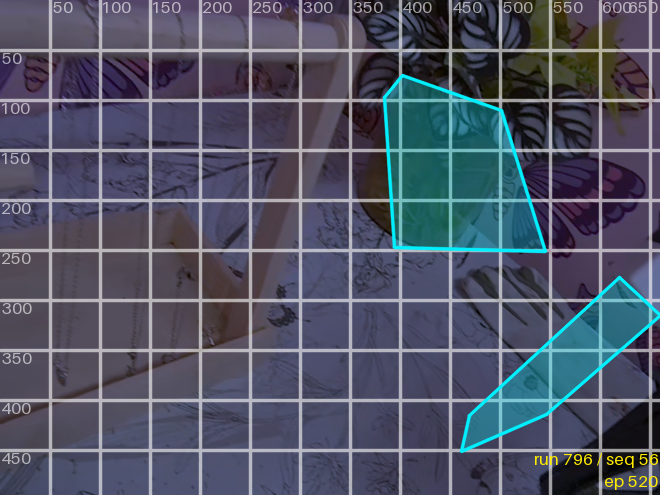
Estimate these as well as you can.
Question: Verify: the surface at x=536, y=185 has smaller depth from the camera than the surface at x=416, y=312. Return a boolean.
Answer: False

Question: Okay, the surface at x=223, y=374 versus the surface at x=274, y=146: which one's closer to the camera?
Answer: The surface at x=223, y=374

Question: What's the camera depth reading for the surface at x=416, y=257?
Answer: 0.632 m

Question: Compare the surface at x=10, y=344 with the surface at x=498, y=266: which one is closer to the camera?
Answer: The surface at x=10, y=344

